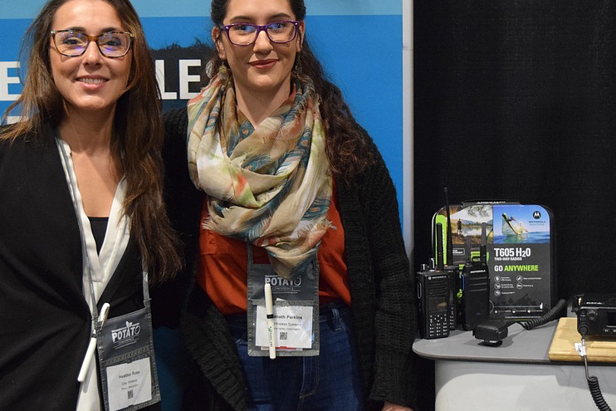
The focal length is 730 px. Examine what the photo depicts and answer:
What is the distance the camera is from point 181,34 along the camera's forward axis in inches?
78.4

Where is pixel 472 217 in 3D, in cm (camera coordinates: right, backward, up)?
(45, -198, -3)

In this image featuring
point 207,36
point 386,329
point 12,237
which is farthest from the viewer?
point 207,36

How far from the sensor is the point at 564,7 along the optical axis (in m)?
2.20

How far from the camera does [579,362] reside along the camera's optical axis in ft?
5.52

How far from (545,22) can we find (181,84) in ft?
3.69

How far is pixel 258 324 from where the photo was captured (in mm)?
1607

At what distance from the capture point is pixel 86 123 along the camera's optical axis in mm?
1480

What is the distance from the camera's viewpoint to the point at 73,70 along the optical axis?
142 cm

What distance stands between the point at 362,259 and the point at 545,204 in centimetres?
91

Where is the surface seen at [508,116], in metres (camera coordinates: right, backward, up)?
(0.63, -2.25, 0.28)

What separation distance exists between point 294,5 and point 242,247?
21.5 inches

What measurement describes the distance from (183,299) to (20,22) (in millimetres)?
932

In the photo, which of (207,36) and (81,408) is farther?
(207,36)

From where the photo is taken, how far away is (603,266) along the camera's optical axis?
228 cm

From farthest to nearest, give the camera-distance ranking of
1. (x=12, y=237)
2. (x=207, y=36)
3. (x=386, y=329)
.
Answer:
1. (x=207, y=36)
2. (x=386, y=329)
3. (x=12, y=237)

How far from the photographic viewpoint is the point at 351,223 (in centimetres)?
164

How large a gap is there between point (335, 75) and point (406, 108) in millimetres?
210

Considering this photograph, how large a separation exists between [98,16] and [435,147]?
3.91 ft

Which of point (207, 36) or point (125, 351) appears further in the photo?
point (207, 36)

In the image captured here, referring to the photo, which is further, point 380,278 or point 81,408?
point 380,278

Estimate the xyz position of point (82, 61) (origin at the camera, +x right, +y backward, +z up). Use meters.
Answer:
(-0.44, -1.41, 0.28)

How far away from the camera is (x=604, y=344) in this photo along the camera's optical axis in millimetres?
1722
